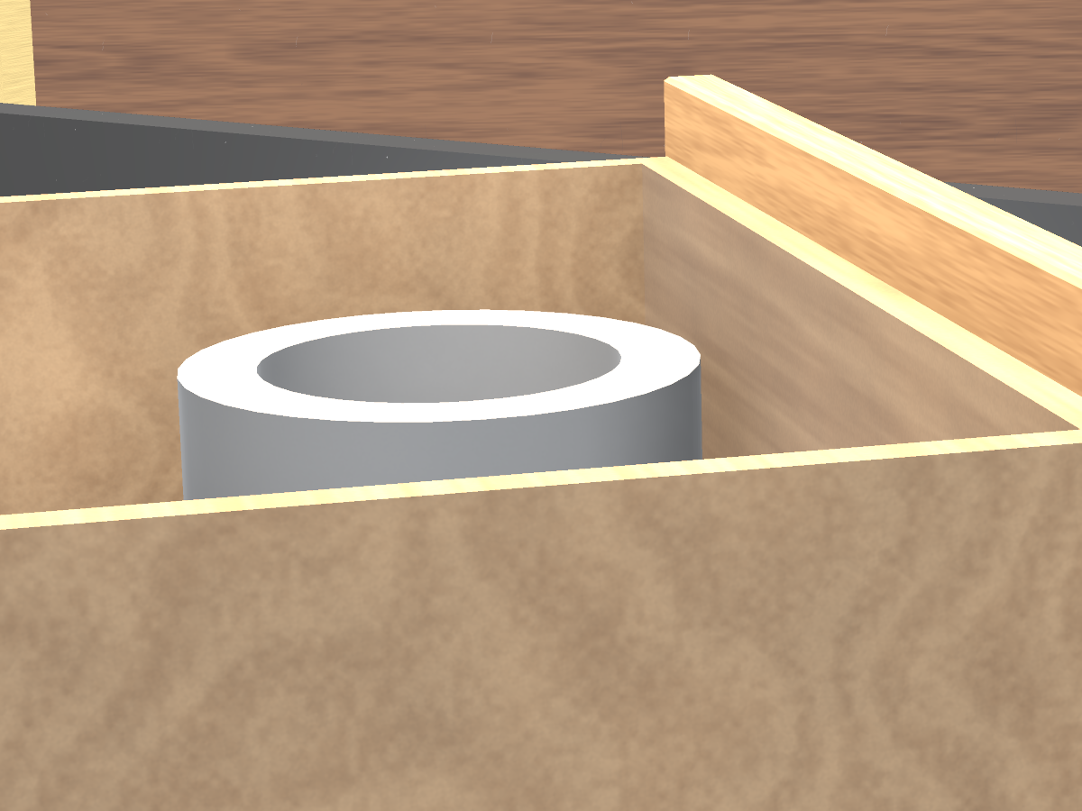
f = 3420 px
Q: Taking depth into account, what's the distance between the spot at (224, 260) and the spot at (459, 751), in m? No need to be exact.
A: ~0.28 m
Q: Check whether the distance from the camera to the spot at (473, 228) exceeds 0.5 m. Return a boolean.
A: true
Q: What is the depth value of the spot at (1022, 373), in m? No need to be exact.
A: ~0.55 m
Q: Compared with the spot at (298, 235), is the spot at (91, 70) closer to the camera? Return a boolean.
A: false
